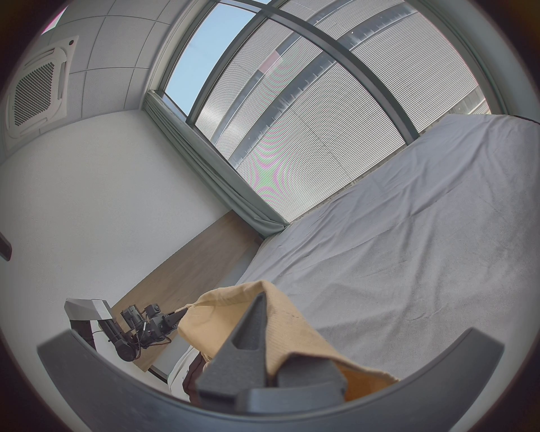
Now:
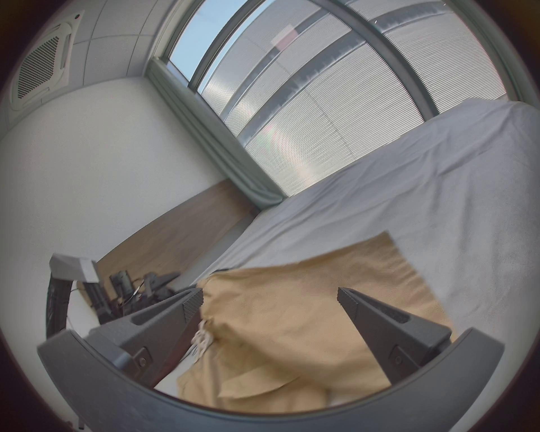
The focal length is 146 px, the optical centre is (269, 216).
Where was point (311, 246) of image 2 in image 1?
[319, 277]
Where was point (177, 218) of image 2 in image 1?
[190, 253]
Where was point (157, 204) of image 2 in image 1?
[170, 242]
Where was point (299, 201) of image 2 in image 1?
[301, 231]
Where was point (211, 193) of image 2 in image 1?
[218, 226]
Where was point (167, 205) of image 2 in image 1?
[179, 242]
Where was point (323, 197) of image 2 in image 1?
[322, 229]
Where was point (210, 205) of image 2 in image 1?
[219, 238]
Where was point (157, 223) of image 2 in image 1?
[173, 260]
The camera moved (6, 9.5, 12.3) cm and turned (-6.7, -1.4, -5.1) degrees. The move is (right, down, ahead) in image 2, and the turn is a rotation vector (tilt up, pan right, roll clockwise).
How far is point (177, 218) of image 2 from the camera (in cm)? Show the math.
In image 1: (190, 253)
Lens distortion: too large to triangulate
Depth ≈ 92.9 cm
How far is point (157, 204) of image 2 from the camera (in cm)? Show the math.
In image 1: (170, 242)
Lens distortion: too large to triangulate
Depth ≈ 88.9 cm
